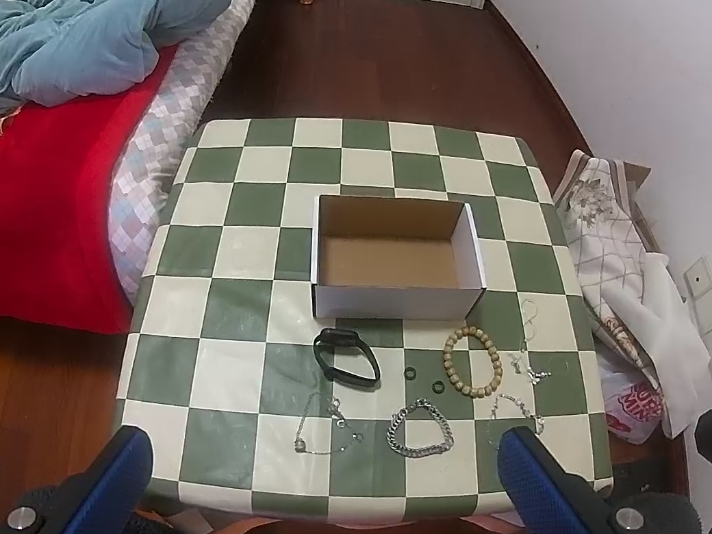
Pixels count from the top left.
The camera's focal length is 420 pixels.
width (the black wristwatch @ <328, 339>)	64 mm
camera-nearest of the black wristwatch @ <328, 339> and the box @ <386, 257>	The black wristwatch
